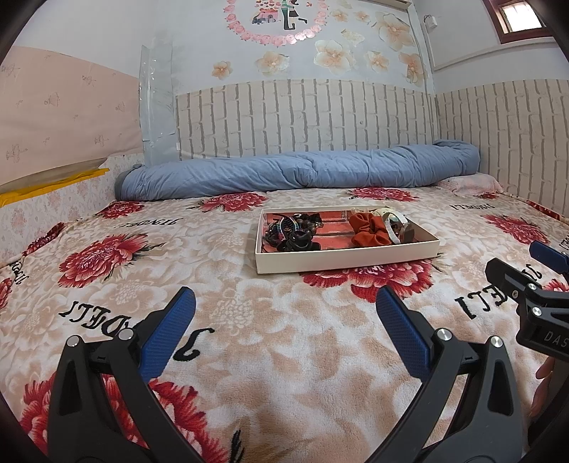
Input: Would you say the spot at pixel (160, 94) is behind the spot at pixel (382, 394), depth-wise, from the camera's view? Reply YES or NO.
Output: YES
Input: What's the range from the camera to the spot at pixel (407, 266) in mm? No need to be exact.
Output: 325mm
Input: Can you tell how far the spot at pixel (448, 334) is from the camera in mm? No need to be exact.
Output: 57mm
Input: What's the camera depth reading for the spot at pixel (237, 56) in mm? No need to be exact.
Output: 1061mm
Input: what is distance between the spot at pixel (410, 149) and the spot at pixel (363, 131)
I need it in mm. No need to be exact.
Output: 385mm
